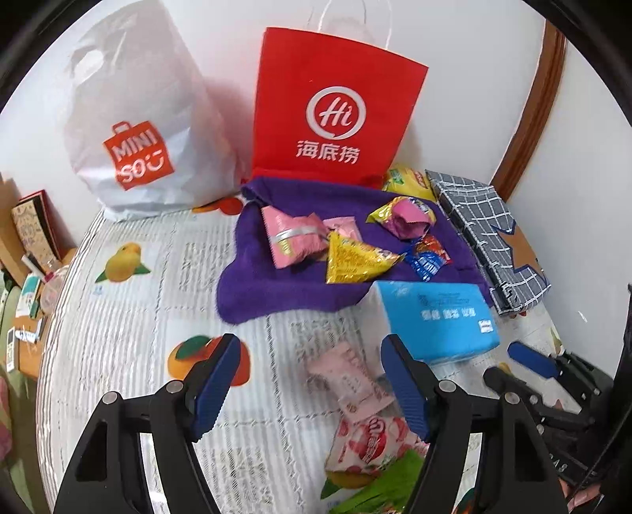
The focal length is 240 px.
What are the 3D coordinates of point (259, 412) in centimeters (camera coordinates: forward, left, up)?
(18.7, 4.6, -12.1)

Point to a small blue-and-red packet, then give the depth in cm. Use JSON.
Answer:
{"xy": [427, 257], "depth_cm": 31.9}

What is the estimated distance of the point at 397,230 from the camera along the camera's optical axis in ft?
1.13

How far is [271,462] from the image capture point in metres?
0.16

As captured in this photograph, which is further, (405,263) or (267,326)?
(405,263)

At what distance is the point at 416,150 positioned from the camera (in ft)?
1.55

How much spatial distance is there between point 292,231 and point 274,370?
14.6cm

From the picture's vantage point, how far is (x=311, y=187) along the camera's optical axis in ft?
1.22

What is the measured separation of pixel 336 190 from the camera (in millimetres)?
380

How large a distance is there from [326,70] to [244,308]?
1.018ft

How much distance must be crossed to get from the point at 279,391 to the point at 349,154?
33.7 centimetres

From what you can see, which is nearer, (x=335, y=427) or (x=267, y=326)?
(x=335, y=427)

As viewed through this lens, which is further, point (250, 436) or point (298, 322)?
point (298, 322)

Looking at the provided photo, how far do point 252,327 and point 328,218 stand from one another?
0.689 feet

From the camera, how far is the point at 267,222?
10.62 inches

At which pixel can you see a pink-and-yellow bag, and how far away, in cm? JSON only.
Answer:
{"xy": [403, 216], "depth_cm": 29.9}

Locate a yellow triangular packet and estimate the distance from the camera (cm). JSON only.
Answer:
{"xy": [352, 259], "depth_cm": 26.9}

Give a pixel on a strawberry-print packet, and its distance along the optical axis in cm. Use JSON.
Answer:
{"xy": [367, 443], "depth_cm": 16.9}

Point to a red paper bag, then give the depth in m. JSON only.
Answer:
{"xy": [332, 107], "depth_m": 0.279}

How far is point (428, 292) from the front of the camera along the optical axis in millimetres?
229

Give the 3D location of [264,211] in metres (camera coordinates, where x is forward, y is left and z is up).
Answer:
(0.275, 0.055, 0.074)

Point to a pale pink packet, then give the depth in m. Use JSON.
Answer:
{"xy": [352, 380], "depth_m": 0.203}

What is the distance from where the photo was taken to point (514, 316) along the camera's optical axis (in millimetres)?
318
